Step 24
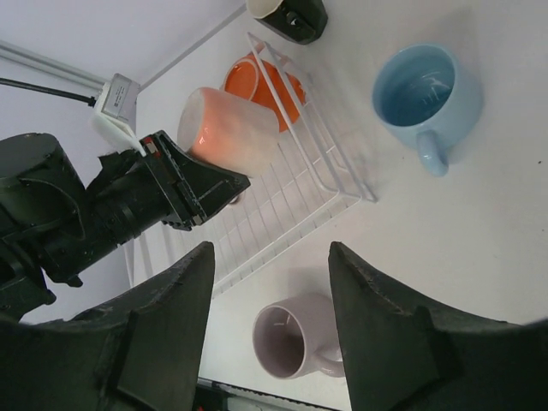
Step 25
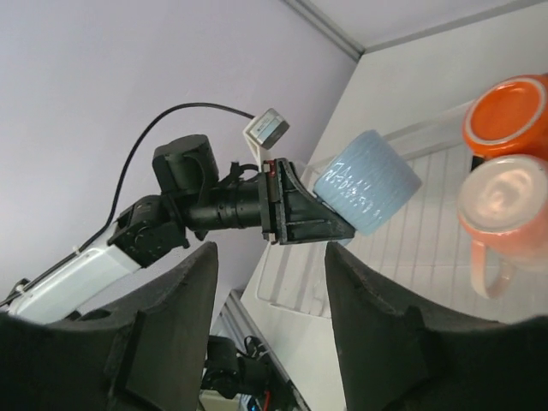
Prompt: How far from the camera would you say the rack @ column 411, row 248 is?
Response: 49.1 centimetres from the camera.

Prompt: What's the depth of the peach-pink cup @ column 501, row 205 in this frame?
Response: Roughly 27.5 centimetres.

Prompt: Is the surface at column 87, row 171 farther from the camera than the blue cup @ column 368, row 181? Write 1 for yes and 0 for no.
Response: 1

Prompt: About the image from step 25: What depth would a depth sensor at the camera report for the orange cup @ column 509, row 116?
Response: I'd say 30.7 centimetres.

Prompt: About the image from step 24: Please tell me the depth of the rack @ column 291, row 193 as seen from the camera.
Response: The depth is 53.9 centimetres.

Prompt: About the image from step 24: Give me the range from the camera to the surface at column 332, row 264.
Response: Its depth is about 13.7 centimetres.

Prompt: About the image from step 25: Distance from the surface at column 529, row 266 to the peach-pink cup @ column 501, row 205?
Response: approx 6.9 centimetres

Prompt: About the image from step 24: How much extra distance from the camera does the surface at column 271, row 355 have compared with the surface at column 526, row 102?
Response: I'd say 9.7 centimetres.

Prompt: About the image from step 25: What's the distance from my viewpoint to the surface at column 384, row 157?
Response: Approximately 35.5 centimetres.

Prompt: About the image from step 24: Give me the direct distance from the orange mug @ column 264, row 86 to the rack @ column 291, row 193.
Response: Roughly 17.6 centimetres.

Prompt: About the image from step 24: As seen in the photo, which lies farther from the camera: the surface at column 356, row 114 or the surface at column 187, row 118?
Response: I'd go with the surface at column 356, row 114.

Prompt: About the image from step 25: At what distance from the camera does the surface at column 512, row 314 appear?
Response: Its depth is about 35.2 centimetres.

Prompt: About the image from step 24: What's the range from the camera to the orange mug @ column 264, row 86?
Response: About 43.2 centimetres from the camera.

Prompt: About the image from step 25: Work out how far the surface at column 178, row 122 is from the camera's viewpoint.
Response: That's 77.1 centimetres.

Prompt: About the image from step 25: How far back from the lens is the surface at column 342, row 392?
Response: Close to 49.0 centimetres.

